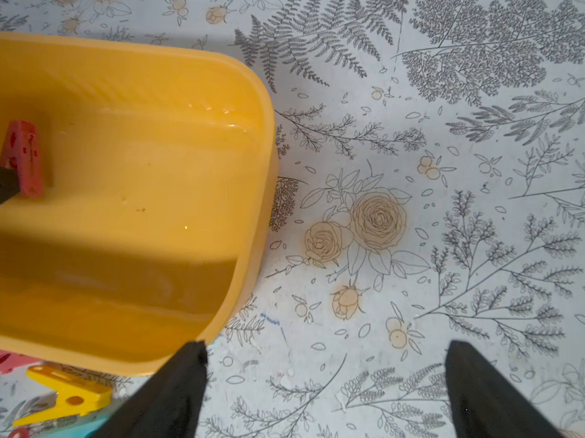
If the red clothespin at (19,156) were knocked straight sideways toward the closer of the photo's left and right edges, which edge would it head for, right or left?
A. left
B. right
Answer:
A
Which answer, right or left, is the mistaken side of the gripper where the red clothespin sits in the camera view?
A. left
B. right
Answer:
B
